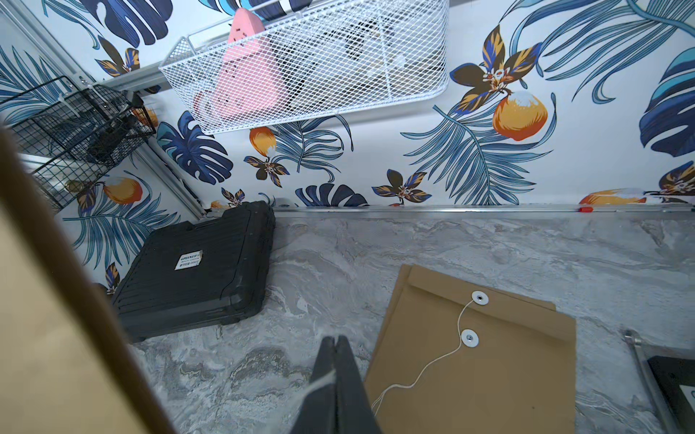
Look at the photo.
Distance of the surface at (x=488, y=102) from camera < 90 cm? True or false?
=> True
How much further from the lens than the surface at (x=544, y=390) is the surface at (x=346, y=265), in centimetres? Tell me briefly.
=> 21.6 cm farther.
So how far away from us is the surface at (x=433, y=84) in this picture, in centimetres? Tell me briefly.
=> I'd say 28.6 cm.
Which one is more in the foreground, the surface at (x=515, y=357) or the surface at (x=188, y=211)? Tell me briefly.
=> The surface at (x=515, y=357) is closer to the camera.
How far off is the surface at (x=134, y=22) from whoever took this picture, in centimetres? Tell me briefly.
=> Looks like 45.0 cm.
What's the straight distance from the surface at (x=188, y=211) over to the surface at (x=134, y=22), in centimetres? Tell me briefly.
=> Around 51.7 cm, point to point.
